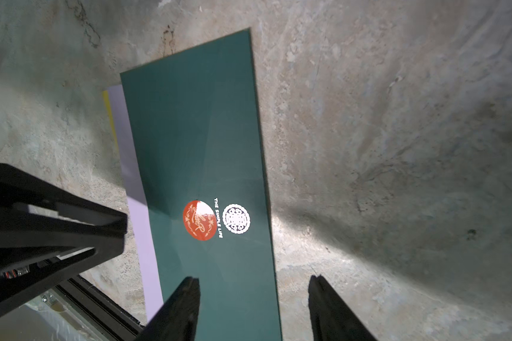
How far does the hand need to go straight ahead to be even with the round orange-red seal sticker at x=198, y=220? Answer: Roughly 6 cm.
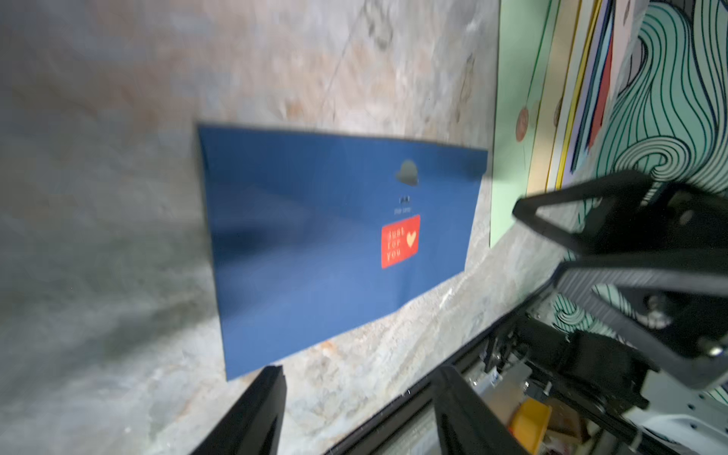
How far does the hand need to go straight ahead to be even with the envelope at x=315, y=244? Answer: Roughly 6 cm.
